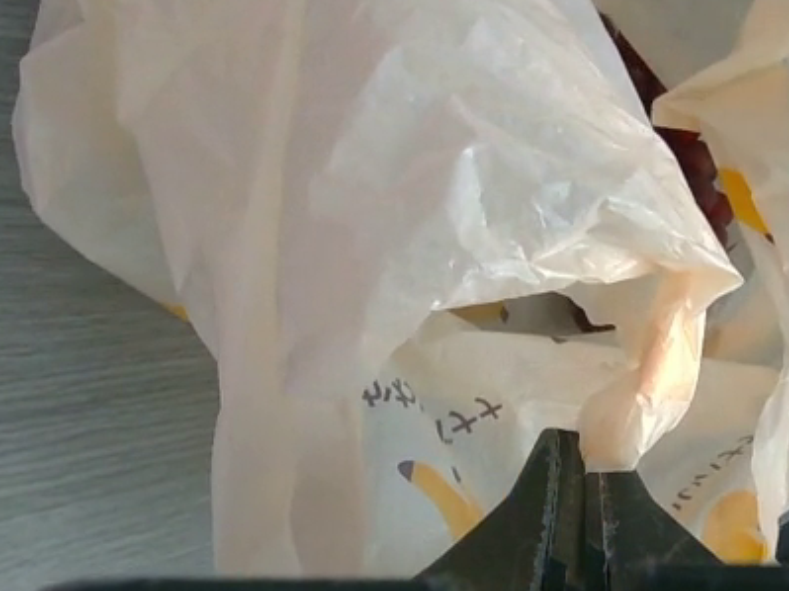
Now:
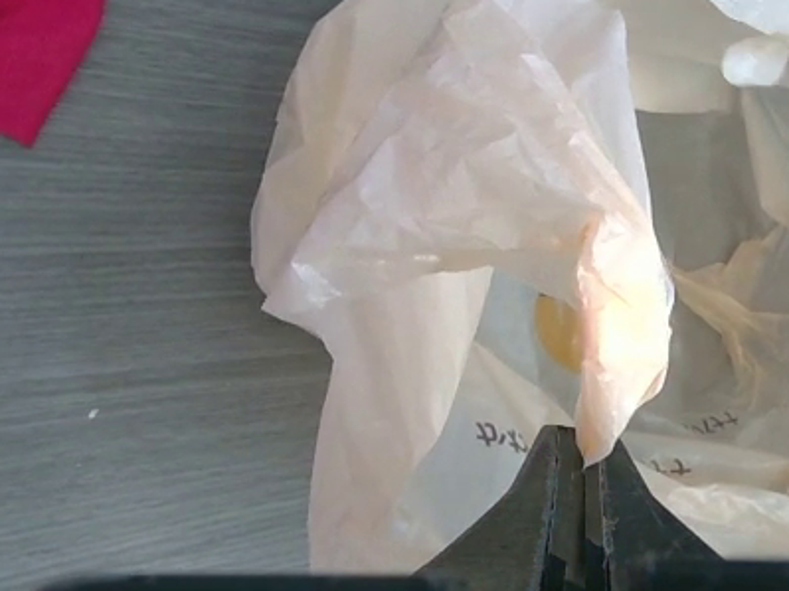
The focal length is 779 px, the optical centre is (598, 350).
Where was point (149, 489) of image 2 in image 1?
[18, 340]
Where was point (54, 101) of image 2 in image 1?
out of view
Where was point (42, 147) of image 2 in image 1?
out of view
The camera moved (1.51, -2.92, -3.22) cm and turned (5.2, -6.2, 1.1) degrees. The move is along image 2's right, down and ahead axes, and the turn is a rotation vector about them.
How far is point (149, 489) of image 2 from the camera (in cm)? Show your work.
In image 1: (18, 340)
Lens distortion: too large to triangulate
Depth by eye ≈ 28.8 cm
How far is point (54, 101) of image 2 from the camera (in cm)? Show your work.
In image 1: out of view, so can't triangulate
Depth by eye ≈ 27.7 cm
